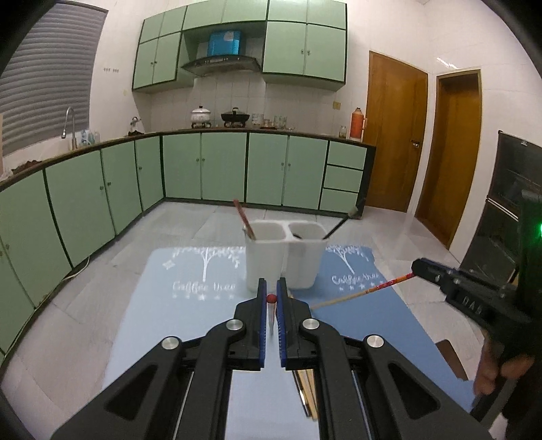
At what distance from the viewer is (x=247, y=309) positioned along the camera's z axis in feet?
0.304

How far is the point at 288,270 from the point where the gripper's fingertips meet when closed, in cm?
27.0

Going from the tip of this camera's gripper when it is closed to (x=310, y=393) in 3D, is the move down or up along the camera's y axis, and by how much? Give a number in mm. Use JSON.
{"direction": "down", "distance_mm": 191}

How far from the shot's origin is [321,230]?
1.316 feet

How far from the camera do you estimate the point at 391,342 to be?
0.959 feet

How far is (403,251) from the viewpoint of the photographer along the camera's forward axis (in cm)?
155.7

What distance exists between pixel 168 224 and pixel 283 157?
1.193 meters

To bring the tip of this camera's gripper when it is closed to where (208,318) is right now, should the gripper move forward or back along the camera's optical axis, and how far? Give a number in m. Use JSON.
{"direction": "forward", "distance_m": 0.197}

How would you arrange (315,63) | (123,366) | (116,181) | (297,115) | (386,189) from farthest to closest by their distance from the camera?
(386,189), (297,115), (315,63), (116,181), (123,366)

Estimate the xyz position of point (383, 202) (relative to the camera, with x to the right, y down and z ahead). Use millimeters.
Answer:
(1496, -366, 2483)

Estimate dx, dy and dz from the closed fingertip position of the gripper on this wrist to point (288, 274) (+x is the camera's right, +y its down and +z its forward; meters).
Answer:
(0.034, 0.052, 0.270)

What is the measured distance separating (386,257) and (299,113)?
5.768 feet

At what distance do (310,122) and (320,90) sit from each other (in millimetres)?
420

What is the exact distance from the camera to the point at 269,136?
173.8 cm

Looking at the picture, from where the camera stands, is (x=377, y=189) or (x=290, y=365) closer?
(x=290, y=365)

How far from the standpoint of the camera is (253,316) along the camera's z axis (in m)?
0.087

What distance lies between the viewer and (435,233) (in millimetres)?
1928

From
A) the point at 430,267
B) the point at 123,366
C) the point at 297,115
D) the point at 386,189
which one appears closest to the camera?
the point at 430,267

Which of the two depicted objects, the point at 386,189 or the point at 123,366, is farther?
the point at 386,189

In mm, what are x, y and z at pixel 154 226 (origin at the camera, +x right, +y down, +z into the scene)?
(-1016, -29, 1607)

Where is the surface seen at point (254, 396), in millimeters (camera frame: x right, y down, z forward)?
(-22, 224, 214)

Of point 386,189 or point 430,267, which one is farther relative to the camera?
point 386,189

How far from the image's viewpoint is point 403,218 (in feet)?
7.421

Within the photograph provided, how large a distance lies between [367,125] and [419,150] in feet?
2.779

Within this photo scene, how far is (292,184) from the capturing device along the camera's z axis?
1.937 metres

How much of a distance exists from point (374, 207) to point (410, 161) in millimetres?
825

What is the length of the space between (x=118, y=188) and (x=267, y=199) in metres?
1.384
